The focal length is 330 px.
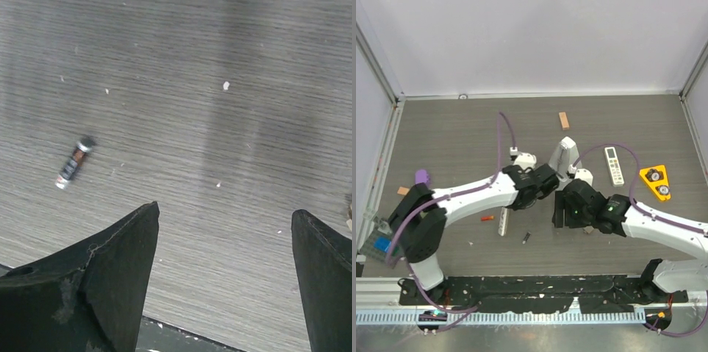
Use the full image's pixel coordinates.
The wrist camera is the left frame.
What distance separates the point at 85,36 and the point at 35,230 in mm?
162

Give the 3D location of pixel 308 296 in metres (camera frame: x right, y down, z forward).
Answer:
(0.047, 0.044, 0.113)

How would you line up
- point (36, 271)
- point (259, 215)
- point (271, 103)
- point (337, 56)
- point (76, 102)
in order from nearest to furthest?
point (36, 271) → point (337, 56) → point (271, 103) → point (259, 215) → point (76, 102)

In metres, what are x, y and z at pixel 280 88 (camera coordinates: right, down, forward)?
(0.059, -0.050, 0.180)

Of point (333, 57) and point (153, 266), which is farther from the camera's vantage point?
point (153, 266)

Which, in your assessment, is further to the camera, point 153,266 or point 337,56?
point 153,266

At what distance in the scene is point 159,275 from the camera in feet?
0.839

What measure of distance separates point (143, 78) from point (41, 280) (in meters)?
0.164

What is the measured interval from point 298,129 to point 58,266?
0.147 m

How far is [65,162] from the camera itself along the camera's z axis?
25.9 centimetres

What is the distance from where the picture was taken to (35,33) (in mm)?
235

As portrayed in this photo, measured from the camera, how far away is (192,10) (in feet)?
0.616

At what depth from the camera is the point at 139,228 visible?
0.414 feet

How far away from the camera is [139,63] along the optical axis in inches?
8.30

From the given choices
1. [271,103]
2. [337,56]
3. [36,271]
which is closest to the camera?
[36,271]

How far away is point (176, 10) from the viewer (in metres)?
0.192

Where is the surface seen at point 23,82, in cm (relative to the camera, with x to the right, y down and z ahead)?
(-10.5, -6.5, 25.1)

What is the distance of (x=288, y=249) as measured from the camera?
20.7 centimetres

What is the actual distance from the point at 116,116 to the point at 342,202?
0.155m

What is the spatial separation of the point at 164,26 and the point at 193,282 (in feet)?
0.574

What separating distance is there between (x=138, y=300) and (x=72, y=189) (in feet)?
0.519

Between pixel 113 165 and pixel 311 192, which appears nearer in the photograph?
pixel 311 192

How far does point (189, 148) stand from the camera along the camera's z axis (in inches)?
8.42
